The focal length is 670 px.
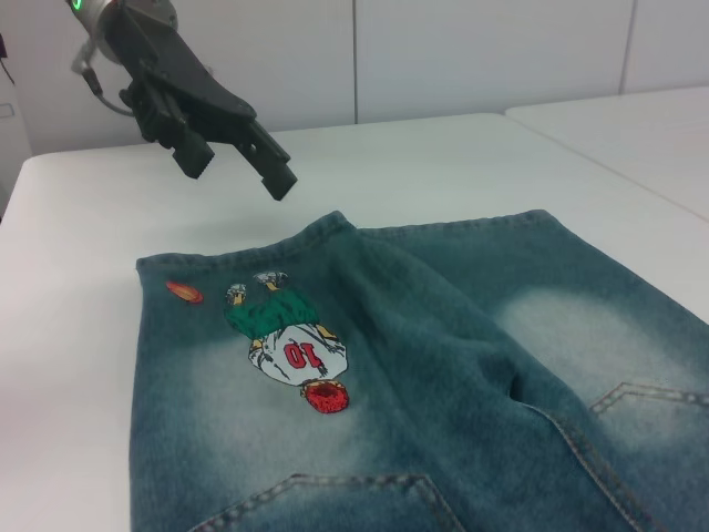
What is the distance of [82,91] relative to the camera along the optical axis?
0.767 meters

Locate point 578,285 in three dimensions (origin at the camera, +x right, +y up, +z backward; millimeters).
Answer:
(156, -13, -484)

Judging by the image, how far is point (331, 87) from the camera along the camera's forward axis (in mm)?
844

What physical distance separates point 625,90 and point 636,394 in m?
0.700

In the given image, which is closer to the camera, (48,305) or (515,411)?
(515,411)

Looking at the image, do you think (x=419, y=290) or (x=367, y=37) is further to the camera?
(x=367, y=37)

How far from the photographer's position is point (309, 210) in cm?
61.9

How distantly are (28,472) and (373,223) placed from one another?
339 mm

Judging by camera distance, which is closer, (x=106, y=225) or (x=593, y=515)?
(x=593, y=515)

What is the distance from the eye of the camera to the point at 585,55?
3.020ft

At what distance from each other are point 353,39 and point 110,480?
0.633 m

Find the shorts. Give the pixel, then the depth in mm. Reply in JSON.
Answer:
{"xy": [443, 367], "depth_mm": 382}

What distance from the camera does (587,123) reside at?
84.2 centimetres

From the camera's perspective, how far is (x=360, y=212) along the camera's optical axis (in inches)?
24.11

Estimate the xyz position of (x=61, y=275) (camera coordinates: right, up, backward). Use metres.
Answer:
(-0.227, -0.006, -0.513)

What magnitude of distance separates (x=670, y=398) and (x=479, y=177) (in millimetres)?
354

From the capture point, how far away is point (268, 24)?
0.789m

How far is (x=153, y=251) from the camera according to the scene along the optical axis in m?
0.547
